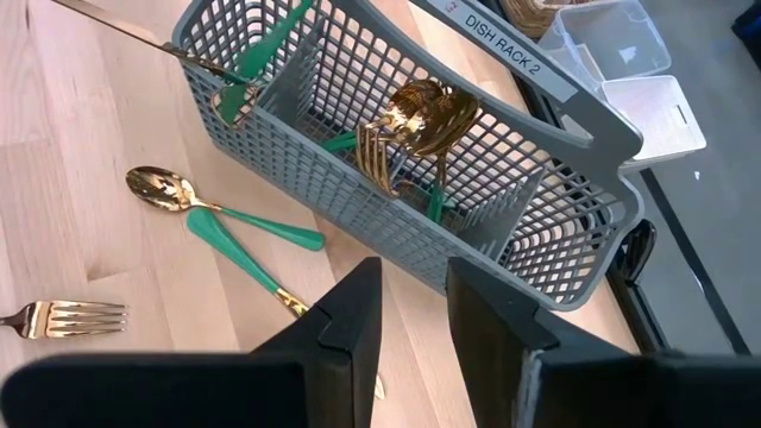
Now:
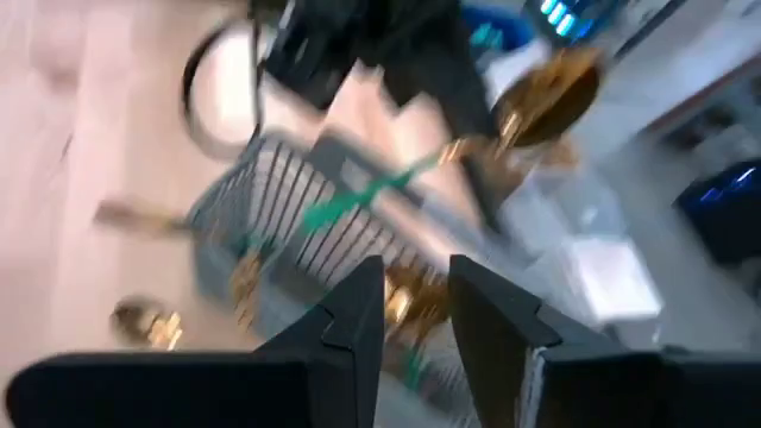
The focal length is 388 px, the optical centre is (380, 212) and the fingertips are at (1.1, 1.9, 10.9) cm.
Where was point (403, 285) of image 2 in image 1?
[416, 112]
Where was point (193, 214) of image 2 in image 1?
[178, 34]
